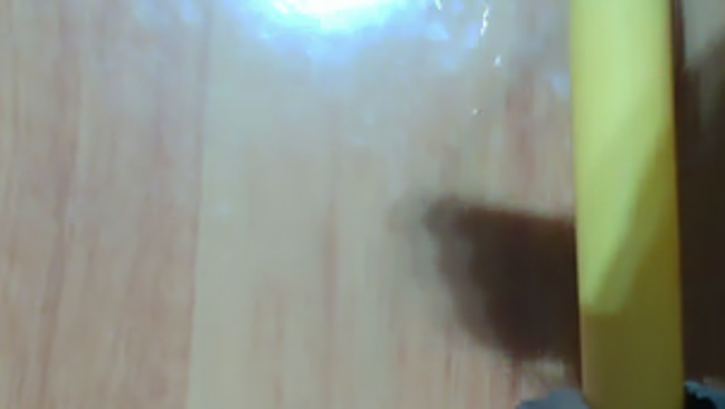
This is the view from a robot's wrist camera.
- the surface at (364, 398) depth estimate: 28.0 cm
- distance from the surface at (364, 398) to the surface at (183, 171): 7.4 cm
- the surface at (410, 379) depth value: 27.7 cm
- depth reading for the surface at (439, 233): 26.7 cm
